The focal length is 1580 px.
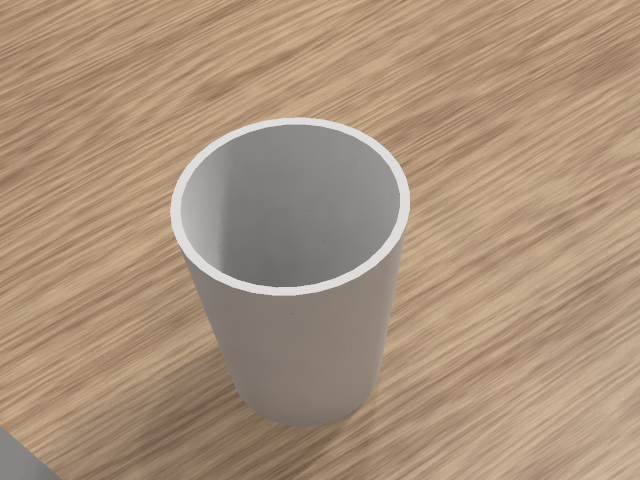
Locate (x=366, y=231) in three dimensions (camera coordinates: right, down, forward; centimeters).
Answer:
(1.5, -0.3, 50.4)

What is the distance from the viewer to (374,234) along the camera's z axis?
19.69 inches

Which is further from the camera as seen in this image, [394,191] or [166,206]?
[166,206]

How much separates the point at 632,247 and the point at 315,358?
0.14m

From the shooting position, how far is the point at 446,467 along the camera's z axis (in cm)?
50.0

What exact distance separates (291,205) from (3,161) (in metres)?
0.14

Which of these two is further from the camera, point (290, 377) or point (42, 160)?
point (42, 160)

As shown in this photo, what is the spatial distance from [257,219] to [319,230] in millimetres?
21

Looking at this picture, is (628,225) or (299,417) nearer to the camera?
(299,417)

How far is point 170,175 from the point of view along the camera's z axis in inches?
23.22

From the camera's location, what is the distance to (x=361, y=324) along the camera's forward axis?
47.2cm

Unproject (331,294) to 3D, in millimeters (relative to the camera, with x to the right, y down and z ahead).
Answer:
(3, 15, 449)

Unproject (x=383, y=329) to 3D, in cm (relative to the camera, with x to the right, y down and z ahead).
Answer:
(2.0, 2.8, 49.3)

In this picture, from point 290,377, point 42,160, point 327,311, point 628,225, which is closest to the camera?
point 327,311

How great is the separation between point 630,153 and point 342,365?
0.16 meters

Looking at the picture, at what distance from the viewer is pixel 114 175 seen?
1.940ft

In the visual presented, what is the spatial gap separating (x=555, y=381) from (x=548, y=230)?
0.216ft

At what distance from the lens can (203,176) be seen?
19.06 inches

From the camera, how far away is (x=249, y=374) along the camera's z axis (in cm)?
49.3

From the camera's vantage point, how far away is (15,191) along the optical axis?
23.17 inches

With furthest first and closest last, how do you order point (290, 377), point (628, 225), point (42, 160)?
point (42, 160), point (628, 225), point (290, 377)

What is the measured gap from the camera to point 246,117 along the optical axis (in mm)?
608
